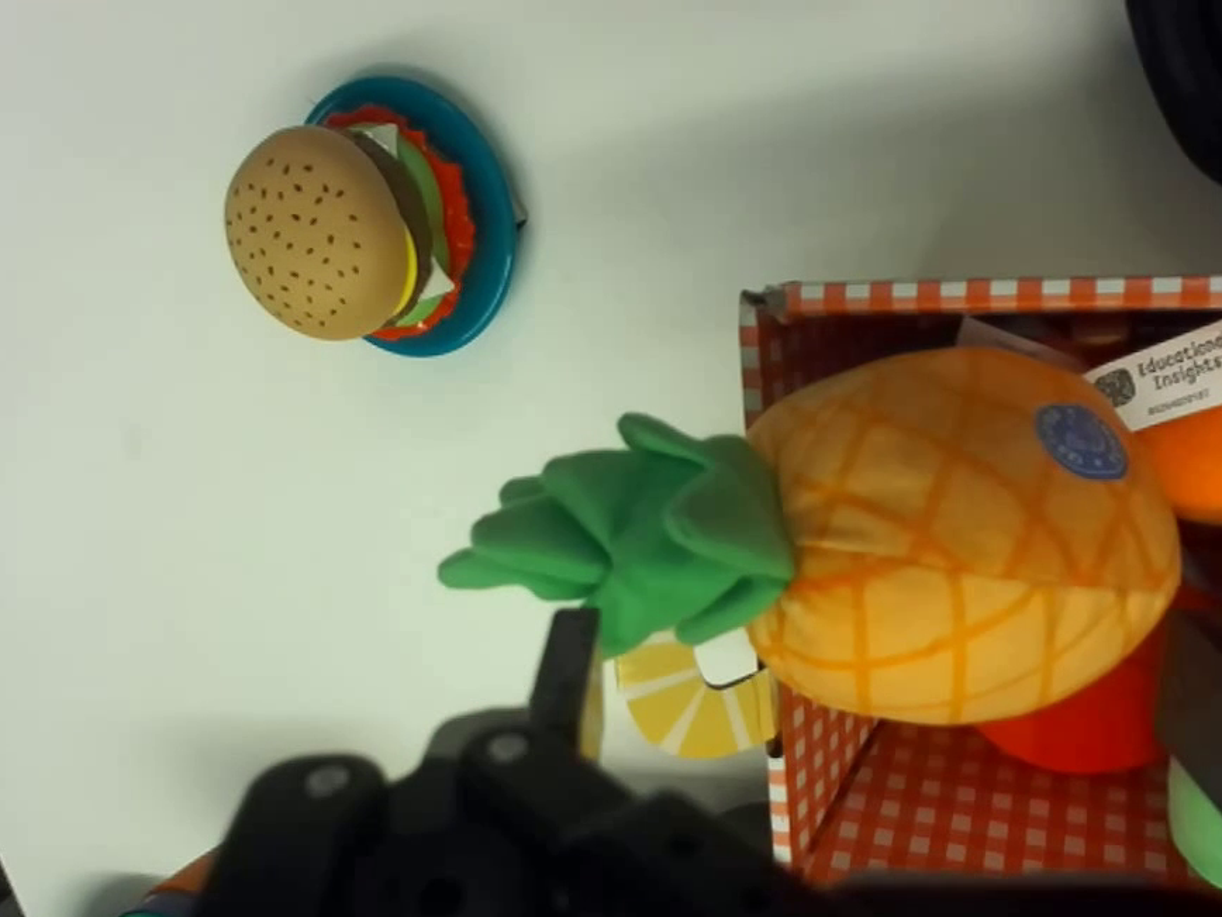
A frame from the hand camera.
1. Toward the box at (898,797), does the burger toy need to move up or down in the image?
Down
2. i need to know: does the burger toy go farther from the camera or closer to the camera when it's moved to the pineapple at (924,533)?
Closer
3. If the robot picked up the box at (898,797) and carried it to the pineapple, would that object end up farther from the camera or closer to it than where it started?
Closer
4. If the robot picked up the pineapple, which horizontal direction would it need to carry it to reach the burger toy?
Left
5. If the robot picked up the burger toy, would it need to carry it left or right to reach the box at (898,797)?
Right
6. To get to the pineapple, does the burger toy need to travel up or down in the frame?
Down
